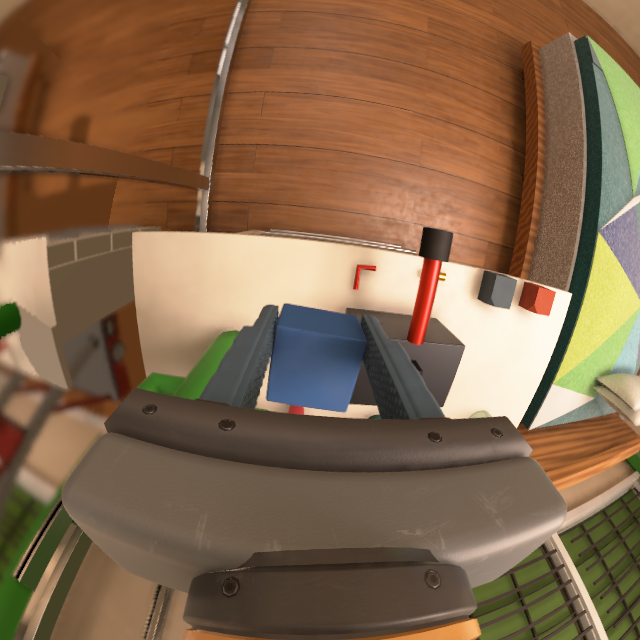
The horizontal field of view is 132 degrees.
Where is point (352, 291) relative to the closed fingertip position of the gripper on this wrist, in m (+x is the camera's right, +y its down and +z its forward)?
(0.058, -0.054, 0.281)

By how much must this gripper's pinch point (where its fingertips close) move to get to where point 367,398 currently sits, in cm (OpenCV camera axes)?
(7.5, 11.9, 21.3)

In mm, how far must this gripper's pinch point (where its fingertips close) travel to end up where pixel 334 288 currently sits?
286

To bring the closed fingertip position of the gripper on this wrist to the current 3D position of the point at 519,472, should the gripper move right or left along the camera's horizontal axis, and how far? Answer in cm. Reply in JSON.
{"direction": "right", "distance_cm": 5.6}

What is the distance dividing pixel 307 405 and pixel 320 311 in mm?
71

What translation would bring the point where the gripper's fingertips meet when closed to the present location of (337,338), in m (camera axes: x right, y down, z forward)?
(0.012, 0.008, -0.033)

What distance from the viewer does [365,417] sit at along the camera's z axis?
59.0 centimetres

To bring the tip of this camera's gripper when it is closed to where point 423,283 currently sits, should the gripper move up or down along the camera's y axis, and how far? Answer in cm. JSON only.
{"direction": "up", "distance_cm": 5.2}

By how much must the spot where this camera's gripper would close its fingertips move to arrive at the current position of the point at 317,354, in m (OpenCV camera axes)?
(-0.001, 0.019, -0.030)

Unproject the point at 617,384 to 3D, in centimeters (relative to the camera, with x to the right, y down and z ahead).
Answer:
(139.0, 30.1, 73.9)

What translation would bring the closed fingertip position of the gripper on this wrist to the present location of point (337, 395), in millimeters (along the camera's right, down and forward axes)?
(13, 50, -18)

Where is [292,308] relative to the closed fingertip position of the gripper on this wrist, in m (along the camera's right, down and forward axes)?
(-0.020, -0.012, -0.001)

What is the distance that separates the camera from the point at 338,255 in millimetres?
466

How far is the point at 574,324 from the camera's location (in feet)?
2.550

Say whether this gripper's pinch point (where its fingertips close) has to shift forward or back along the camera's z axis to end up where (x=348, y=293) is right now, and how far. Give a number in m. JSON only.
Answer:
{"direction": "forward", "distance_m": 0.282}

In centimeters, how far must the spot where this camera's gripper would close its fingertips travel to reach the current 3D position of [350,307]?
29.8

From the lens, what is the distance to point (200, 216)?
1131mm

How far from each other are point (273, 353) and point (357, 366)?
56 mm

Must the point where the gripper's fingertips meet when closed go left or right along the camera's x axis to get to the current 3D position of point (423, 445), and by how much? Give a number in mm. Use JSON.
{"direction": "right", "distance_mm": 29}
